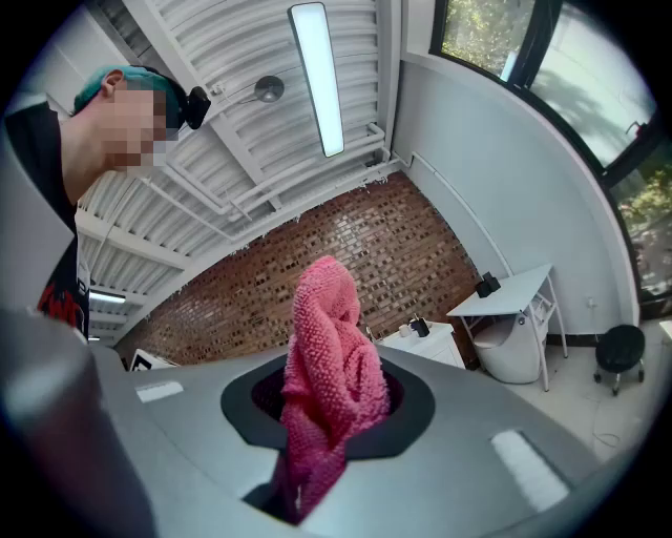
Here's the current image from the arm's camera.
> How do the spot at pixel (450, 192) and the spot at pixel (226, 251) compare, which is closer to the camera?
The spot at pixel (450, 192), I think.
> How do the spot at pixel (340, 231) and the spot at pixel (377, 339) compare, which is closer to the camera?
The spot at pixel (377, 339), I think.
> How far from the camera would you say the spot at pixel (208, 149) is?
Its depth is about 109 centimeters.
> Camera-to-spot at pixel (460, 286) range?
The depth is 142 centimeters.
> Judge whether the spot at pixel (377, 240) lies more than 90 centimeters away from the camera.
yes
